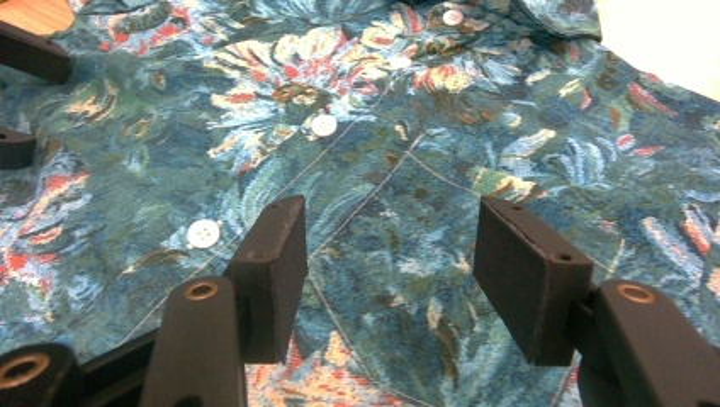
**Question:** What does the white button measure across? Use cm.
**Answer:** 1.5

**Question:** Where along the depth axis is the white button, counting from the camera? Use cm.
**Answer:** 15.8

